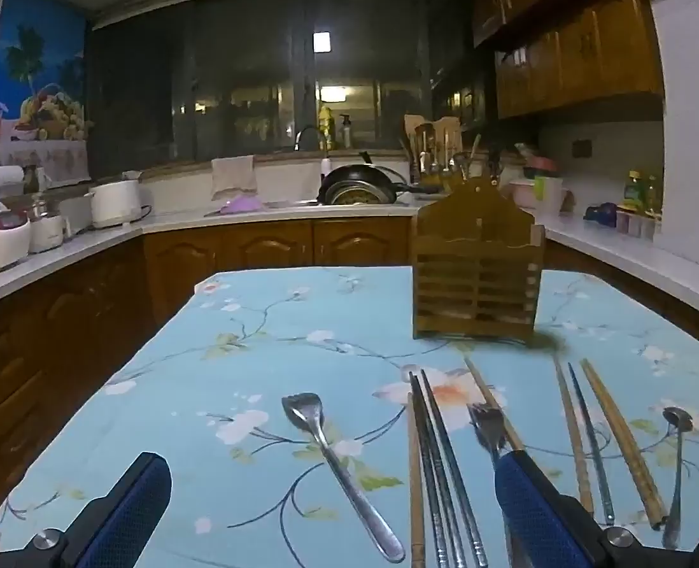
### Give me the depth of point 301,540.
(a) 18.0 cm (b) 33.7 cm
(a)

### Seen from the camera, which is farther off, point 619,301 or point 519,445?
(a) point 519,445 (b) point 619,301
(b)

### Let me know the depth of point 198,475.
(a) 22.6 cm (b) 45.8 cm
(a)

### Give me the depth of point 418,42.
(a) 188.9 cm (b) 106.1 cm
(a)

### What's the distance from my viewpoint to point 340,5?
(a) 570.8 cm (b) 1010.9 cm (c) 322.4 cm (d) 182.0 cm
(d)

